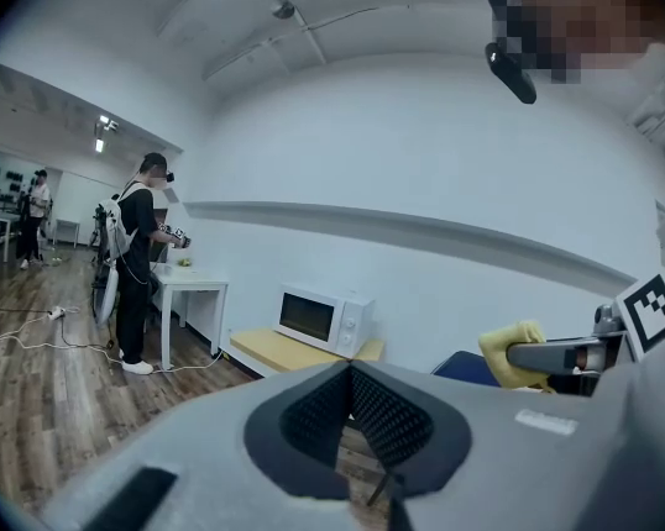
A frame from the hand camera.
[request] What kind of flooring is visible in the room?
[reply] Wood-look plank flooring
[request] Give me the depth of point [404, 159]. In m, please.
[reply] 1.01 m.
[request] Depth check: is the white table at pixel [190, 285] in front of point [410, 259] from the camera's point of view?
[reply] No.
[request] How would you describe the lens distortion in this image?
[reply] The image shows strong wide-angle distortion, with straight edges appearing curved.
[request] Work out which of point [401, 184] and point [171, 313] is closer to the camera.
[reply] Point [401, 184].
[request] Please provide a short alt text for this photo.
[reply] A gripper's view of a white-walled room with a microwave and a person standing at a table.
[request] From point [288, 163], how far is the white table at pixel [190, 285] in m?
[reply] 1.26 m.
